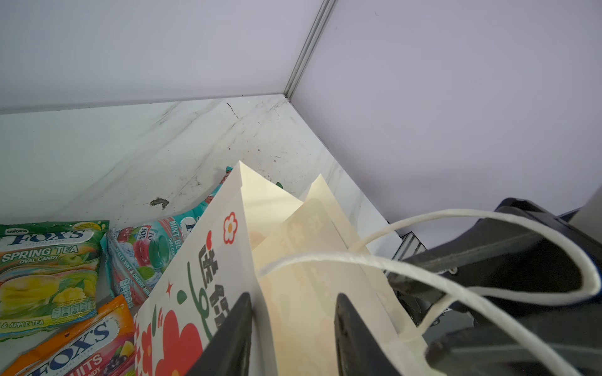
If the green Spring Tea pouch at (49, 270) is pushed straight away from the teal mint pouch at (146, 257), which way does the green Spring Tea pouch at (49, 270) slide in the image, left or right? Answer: left
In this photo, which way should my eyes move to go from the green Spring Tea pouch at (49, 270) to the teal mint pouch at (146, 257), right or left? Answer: right
